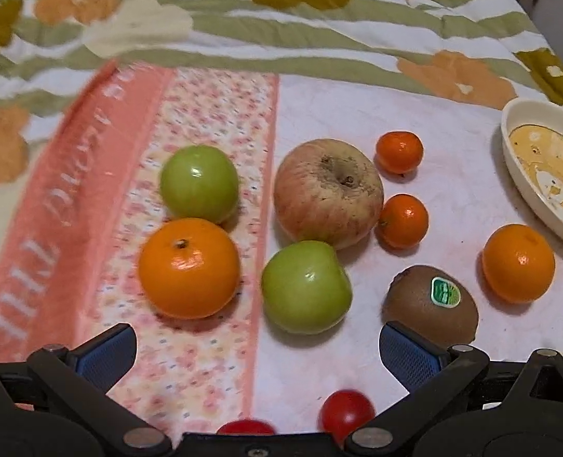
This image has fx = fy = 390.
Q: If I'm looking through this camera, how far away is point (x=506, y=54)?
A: 742 millimeters
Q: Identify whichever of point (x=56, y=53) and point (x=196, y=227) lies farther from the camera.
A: Point (x=56, y=53)
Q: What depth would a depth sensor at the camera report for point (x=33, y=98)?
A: 632 millimeters
